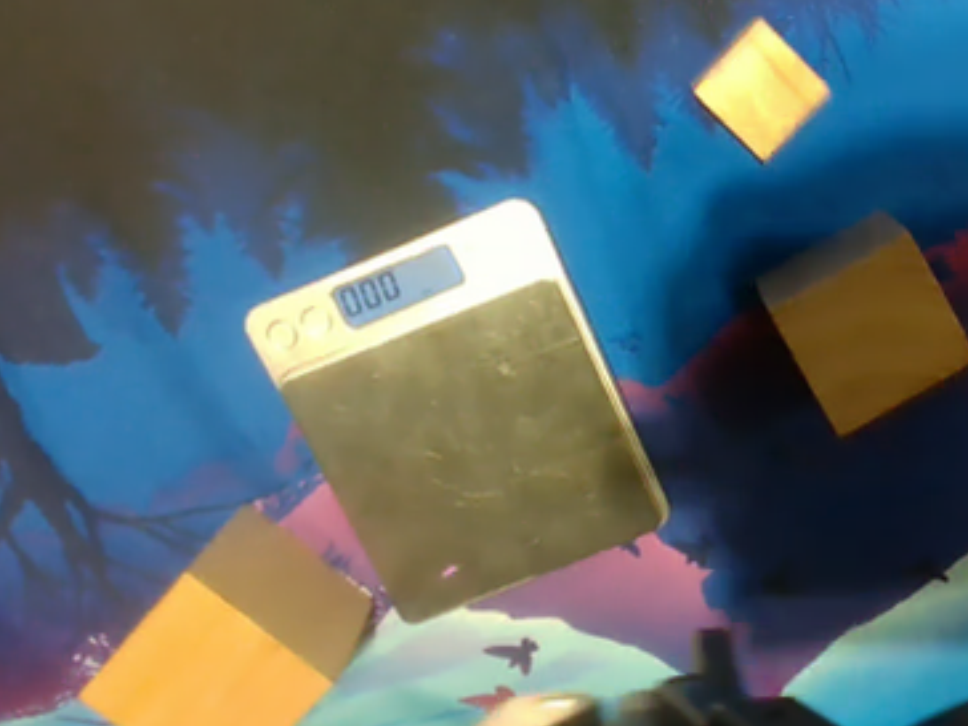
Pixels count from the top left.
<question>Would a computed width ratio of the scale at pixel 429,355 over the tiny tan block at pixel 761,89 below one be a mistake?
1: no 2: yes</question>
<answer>2</answer>
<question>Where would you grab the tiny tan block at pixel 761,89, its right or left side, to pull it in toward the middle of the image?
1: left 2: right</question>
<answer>1</answer>
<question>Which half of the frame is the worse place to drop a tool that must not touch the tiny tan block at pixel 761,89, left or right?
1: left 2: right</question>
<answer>2</answer>
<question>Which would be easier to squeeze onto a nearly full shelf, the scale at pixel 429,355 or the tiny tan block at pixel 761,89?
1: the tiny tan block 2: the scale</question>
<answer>1</answer>
